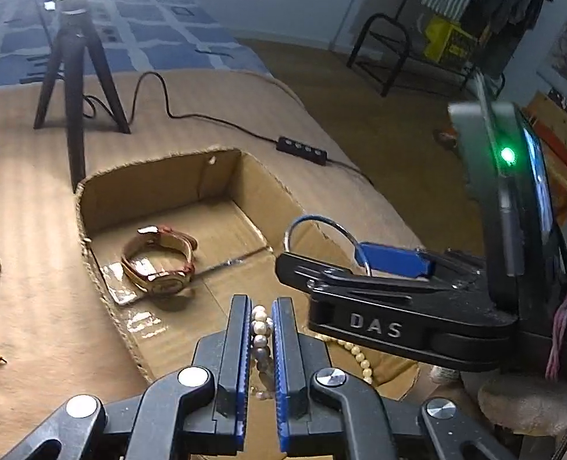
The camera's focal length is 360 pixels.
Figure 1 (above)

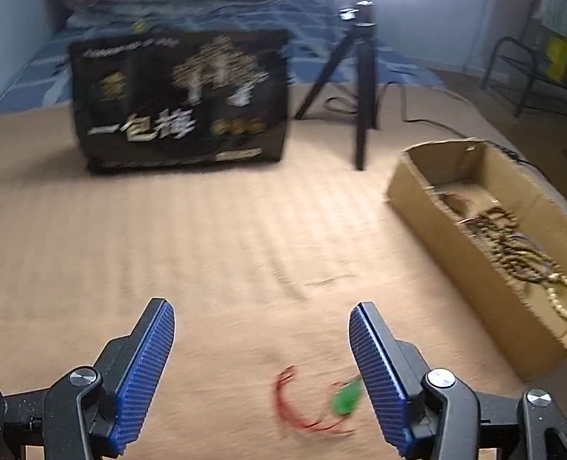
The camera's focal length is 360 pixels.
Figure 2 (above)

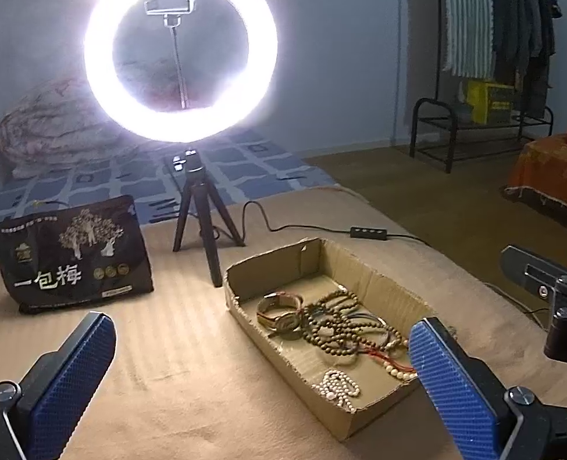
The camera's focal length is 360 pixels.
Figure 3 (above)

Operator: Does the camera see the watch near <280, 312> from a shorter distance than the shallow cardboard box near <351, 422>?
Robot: No
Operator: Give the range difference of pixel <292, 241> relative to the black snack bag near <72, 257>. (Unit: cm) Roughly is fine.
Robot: 19 cm
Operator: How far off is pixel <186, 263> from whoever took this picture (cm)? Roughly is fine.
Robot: 59 cm
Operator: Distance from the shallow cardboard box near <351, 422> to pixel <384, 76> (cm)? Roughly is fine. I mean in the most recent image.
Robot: 223 cm
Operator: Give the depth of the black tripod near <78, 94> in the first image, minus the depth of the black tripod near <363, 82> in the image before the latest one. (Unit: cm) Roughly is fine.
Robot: -12 cm
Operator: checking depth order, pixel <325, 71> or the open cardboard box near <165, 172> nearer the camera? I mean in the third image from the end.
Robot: The open cardboard box near <165, 172>
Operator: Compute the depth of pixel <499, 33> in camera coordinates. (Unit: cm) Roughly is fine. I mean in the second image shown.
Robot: 180 cm
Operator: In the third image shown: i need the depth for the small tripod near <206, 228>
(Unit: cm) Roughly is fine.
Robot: 54 cm
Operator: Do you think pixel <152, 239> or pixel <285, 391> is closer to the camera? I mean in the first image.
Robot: Pixel <285, 391>
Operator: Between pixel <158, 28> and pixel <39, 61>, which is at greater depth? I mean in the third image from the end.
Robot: Pixel <158, 28>
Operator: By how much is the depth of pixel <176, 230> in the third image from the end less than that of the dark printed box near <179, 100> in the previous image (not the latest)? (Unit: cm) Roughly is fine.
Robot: 6 cm
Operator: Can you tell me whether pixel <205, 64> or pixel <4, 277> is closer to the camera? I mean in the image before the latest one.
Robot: Pixel <4, 277>
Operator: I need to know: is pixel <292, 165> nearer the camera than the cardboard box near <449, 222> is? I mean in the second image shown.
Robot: No
